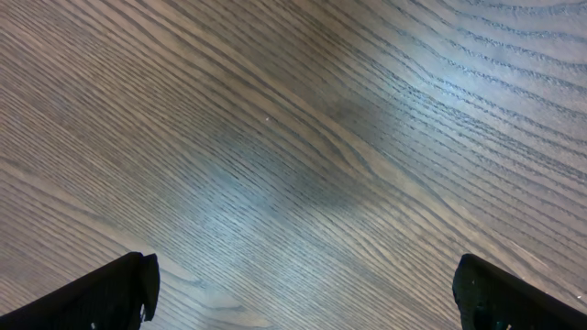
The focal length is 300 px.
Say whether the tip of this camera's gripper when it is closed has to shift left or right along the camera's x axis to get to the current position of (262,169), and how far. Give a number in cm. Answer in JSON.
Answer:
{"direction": "left", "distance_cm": 2.0}

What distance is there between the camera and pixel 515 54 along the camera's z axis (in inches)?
6.17

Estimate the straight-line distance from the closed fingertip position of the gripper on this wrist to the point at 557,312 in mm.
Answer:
65

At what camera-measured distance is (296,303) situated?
0.23 metres

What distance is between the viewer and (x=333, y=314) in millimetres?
228

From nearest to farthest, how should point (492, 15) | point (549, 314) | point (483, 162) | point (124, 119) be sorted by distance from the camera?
point (549, 314) → point (492, 15) → point (483, 162) → point (124, 119)

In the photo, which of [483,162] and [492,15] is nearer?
[492,15]

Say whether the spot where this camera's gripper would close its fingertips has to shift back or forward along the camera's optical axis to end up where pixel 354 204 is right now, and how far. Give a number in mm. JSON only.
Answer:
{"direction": "forward", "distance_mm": 101}

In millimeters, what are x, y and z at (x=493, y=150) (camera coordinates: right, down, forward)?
(117, -9, 174)

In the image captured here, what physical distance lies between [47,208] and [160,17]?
0.18 m

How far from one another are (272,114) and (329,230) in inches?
3.45

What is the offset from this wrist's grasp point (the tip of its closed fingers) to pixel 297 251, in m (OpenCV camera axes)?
(0.003, 0.028, 0.119)

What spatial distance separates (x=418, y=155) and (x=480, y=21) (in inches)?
3.04

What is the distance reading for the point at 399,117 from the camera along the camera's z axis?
6.91 inches

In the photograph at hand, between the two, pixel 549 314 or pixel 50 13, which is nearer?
pixel 549 314

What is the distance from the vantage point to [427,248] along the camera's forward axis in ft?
0.66

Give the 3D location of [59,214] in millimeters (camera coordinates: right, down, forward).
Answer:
(-187, 38, 234)

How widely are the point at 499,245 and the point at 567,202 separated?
0.04m

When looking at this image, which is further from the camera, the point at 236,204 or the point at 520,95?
the point at 236,204

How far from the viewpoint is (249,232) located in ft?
0.70

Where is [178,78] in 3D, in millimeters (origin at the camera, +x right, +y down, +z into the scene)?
(-73, -55, 186)

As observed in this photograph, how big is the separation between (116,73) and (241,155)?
96mm

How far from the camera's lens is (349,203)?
7.75 inches

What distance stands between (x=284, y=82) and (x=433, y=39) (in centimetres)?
8.5

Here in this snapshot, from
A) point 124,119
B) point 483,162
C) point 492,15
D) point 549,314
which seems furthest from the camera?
point 124,119

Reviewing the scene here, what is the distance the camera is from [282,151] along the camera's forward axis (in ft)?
0.63

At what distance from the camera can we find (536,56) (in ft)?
0.51
